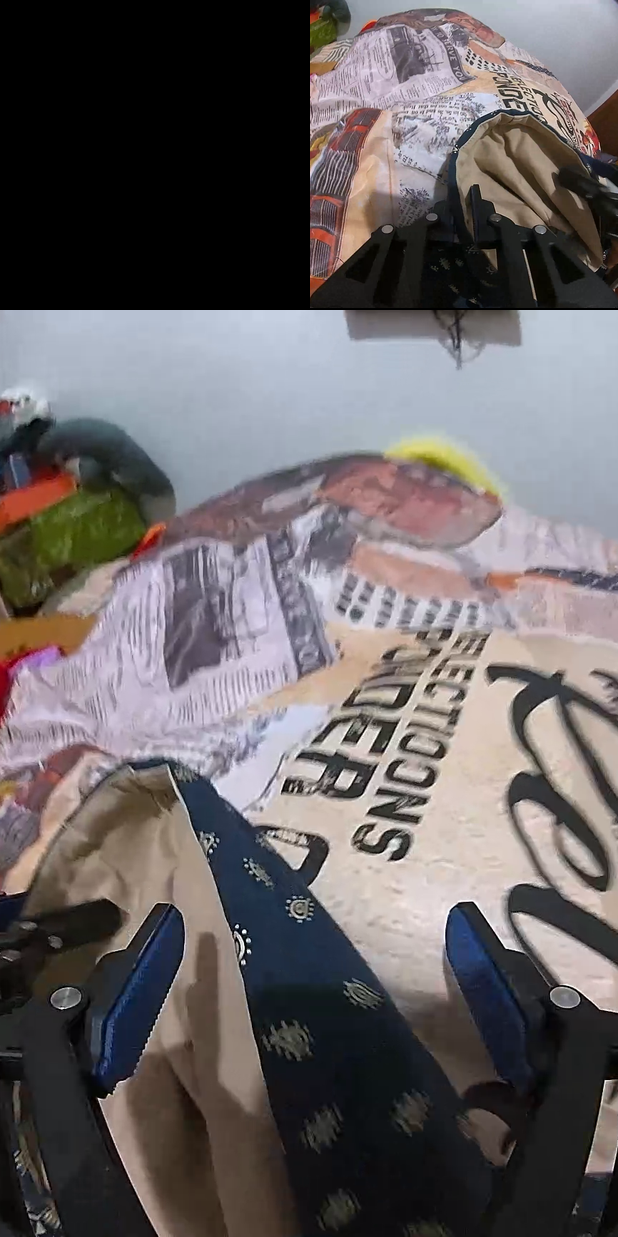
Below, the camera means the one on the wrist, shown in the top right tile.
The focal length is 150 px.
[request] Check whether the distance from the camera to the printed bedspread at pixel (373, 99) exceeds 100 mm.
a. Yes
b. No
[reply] a
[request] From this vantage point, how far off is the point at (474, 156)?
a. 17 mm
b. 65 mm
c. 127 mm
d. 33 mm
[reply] c
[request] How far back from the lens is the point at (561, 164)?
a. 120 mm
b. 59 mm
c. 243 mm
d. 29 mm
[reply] a
